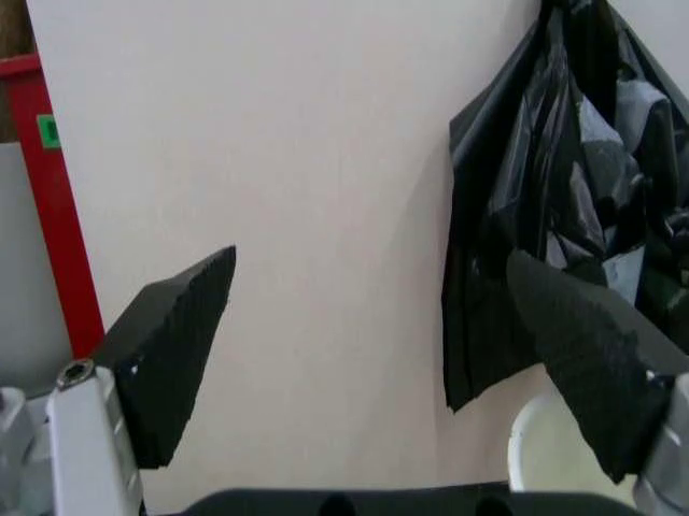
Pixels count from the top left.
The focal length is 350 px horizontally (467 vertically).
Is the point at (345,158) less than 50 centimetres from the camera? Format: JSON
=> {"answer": true}
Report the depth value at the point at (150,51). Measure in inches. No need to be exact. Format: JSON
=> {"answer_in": 15}
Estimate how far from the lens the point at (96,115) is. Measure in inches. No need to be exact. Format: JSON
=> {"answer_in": 16}
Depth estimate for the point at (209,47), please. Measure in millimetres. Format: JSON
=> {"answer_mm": 394}
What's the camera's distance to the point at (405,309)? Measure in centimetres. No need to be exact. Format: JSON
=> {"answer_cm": 49}
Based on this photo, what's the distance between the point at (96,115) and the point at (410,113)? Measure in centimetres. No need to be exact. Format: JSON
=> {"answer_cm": 38}
